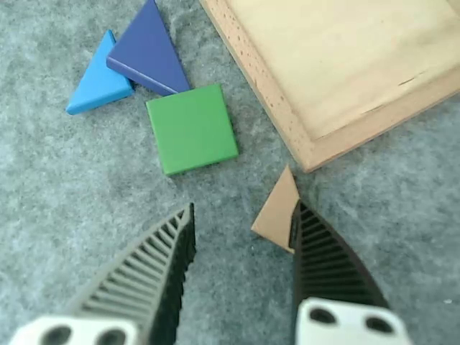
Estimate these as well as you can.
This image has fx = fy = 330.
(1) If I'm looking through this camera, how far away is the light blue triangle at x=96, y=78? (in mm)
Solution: 148
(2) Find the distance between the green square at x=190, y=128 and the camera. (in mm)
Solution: 131
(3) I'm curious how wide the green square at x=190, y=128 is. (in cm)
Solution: 3.1
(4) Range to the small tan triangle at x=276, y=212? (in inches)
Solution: 5.2
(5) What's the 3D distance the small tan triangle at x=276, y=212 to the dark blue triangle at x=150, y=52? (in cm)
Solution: 8.9
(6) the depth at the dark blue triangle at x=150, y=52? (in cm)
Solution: 14.5
